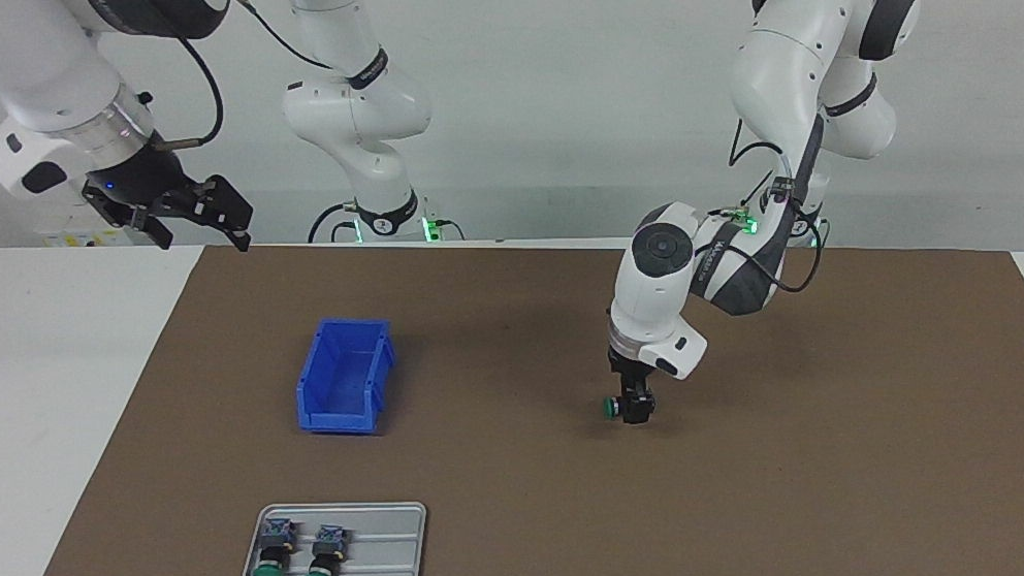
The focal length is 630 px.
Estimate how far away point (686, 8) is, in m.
1.478
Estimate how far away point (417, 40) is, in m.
1.509
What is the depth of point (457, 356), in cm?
109.0
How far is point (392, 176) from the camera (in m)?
1.209
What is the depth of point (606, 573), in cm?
87.8
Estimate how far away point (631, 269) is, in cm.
71.6
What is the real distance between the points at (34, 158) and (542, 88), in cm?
127.4
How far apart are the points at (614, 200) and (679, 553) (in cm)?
130.1
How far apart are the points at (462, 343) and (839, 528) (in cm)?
67.1
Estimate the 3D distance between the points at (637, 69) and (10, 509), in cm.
151.9
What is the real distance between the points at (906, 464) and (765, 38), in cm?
65.0
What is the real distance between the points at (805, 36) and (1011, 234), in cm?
180.9
